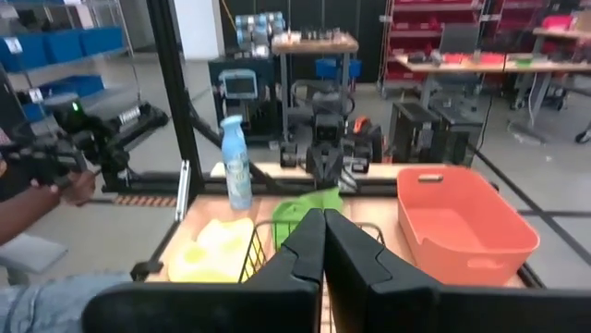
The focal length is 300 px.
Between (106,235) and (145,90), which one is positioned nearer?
(106,235)

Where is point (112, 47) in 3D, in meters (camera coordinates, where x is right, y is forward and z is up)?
(-2.280, 3.667, 1.481)

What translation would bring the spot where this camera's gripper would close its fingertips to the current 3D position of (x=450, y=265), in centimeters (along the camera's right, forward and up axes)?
(24.2, 38.2, -14.1)

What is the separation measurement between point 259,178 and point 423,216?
0.415 m

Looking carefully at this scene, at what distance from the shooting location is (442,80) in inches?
134.82

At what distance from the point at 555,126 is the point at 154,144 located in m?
4.119

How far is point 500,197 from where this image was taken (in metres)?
0.575

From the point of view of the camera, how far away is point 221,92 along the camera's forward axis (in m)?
2.541

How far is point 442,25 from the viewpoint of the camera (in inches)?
136.81

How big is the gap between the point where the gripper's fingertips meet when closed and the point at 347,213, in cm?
63.7

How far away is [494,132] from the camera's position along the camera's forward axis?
3.023 meters

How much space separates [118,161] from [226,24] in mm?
3227

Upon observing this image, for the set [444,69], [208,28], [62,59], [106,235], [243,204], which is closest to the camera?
[243,204]

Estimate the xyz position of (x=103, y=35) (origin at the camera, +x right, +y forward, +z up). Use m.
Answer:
(-2.303, 3.542, 1.575)

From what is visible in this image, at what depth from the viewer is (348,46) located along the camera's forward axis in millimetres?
2322

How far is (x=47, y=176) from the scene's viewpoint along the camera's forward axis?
24.48 inches

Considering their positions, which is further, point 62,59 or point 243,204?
point 62,59

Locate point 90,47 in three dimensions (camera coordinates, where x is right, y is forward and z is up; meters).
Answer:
(-2.369, 3.400, 1.374)

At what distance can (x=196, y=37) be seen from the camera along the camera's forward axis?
373.7cm

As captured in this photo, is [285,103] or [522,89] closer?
[285,103]

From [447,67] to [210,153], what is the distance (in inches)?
84.74

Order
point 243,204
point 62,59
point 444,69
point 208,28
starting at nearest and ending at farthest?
1. point 243,204
2. point 444,69
3. point 62,59
4. point 208,28

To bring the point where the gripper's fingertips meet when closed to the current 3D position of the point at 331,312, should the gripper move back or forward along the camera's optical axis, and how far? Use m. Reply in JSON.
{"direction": "forward", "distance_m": 0.390}

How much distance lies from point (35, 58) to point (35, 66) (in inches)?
2.69

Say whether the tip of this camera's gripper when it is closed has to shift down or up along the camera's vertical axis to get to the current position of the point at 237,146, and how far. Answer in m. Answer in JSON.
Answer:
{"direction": "up", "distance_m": 0.066}

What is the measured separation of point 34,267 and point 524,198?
102.74 inches

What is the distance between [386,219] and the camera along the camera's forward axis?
706 millimetres
